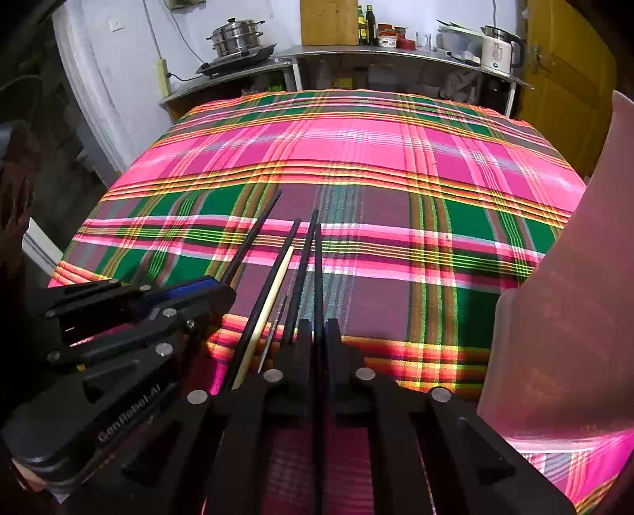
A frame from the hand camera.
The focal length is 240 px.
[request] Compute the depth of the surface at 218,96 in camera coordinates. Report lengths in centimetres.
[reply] Approximately 101.8 centimetres.
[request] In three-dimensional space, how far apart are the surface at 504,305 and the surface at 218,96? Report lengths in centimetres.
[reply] The distance is about 145.9 centimetres.
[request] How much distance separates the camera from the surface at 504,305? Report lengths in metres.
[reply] The camera is 0.113 metres from the surface at 504,305.
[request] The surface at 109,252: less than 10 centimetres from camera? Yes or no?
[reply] No.
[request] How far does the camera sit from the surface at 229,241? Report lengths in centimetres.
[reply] 17.0 centimetres, roughly.
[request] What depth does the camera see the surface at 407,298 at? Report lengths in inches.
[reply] Roughly 5.1 inches from the viewpoint.
